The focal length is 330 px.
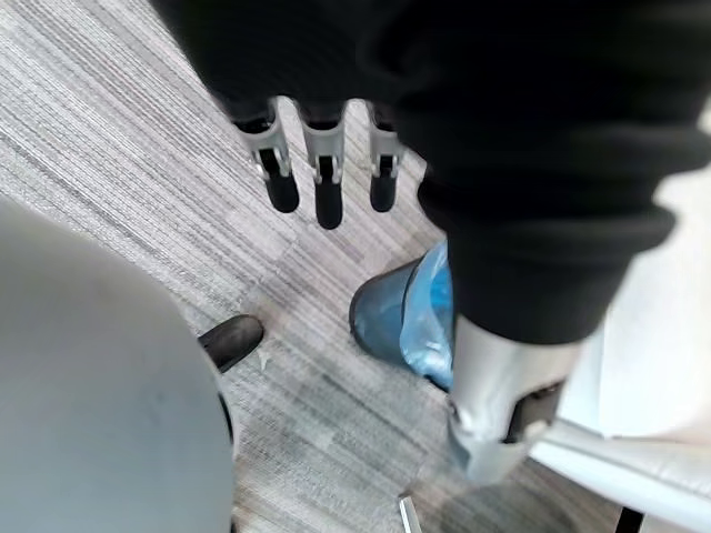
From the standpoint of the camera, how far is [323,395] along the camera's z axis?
58.6 centimetres

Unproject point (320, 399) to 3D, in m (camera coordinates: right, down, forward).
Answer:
(-0.082, 0.217, 0.584)

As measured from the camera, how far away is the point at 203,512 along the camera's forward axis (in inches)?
5.43

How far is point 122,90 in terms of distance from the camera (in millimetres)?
511

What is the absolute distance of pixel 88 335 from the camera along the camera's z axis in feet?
0.33

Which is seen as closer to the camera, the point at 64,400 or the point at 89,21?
the point at 64,400

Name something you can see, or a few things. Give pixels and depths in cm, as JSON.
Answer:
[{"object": "small bin", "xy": [404, 317], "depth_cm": 40.4}]

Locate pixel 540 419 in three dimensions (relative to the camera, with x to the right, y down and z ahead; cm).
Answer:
(3.6, 3.0, 7.0)

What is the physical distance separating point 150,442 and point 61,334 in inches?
1.80

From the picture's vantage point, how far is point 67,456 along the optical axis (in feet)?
0.29

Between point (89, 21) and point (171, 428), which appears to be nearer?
point (171, 428)

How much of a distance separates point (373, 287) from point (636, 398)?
0.38 m

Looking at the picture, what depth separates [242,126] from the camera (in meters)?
0.11

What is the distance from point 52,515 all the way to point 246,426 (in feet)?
1.62

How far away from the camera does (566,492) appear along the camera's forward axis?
0.78 m

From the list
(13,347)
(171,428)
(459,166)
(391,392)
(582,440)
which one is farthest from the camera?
(391,392)

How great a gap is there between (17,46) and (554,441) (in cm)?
95.7

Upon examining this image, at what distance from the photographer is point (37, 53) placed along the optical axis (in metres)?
0.47
